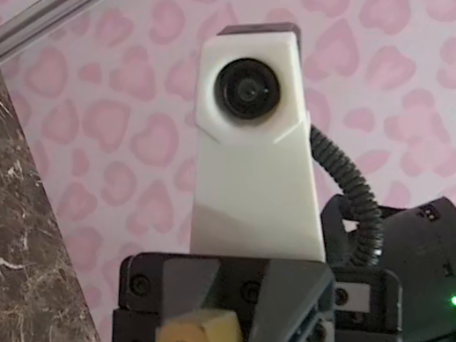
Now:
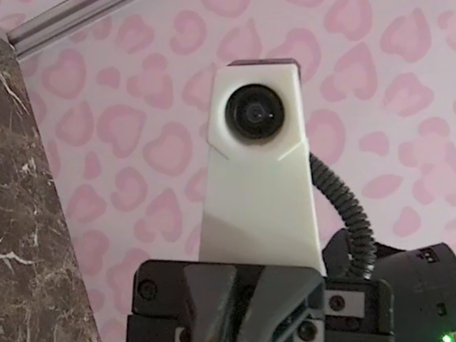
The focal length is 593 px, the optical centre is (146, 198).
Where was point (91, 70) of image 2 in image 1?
[72, 66]
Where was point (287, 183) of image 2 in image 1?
moved
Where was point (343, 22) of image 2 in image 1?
out of view
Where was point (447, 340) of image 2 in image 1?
moved
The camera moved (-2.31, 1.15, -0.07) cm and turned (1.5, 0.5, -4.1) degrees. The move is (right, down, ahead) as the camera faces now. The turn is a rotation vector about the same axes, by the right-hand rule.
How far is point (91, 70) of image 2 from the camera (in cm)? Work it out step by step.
Match in image 1: (72, 66)
Lens distortion: small, but non-square pixels can throw off triangulation
Depth by eye ≈ 88.3 cm
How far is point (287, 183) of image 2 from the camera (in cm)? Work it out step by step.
Match in image 1: it moved, so can't triangulate
Depth by eye ≈ 22.2 cm
